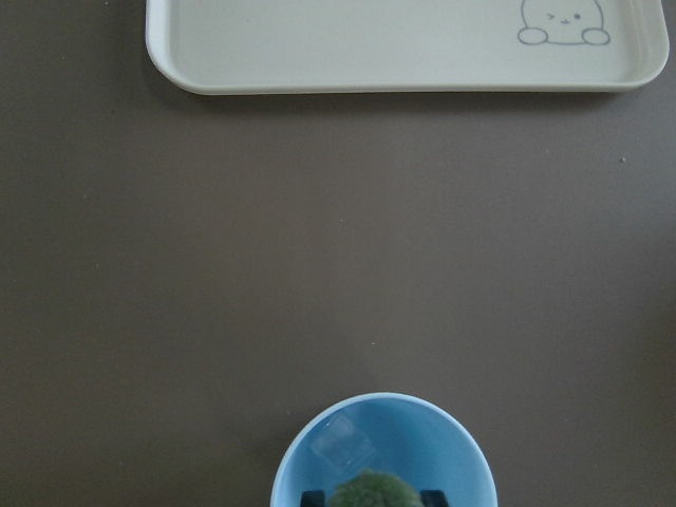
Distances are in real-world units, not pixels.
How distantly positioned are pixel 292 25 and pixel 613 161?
204mm

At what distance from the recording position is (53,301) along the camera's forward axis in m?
0.247

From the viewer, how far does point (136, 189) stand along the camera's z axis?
26.1cm

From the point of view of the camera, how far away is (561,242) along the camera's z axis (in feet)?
0.903

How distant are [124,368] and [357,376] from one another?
11.6 cm

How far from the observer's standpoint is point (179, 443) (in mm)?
239

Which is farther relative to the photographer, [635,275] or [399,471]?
[635,275]

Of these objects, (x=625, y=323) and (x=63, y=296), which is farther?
(x=625, y=323)

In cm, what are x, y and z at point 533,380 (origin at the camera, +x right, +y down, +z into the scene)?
(10.3, 6.6, 25.9)

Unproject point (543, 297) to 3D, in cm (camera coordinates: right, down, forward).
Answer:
(11.2, 2.2, 26.8)

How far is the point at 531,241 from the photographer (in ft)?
0.899

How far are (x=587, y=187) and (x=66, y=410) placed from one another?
11.89 inches

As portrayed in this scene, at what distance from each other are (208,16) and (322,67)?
72 mm

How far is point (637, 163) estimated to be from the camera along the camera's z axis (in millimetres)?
289

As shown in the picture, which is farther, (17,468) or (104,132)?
(104,132)

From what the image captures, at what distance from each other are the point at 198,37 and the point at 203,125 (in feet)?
0.175

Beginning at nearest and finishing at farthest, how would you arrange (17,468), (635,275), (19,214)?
(17,468)
(19,214)
(635,275)

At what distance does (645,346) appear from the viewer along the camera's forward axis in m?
0.267

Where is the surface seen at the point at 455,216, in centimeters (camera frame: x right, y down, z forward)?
(6.5, -2.2, 27.3)

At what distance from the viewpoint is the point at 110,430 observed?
0.237m

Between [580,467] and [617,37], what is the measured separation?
0.834 ft

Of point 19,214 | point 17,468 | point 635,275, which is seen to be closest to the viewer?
point 17,468

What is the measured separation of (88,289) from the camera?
0.818 feet
